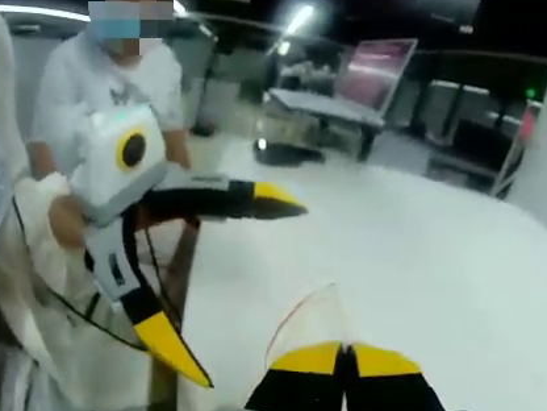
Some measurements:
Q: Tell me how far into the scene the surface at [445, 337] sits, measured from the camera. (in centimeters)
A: Close to 20.8 centimeters.
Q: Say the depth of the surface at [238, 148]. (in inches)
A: 24.8 inches from the camera.
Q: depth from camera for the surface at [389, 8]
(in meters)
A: About 0.566 meters from the camera.
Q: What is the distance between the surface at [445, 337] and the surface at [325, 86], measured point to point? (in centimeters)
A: Best guess: 414.4 centimeters.
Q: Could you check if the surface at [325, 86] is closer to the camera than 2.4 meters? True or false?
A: False.
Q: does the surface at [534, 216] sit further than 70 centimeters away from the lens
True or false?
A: True.
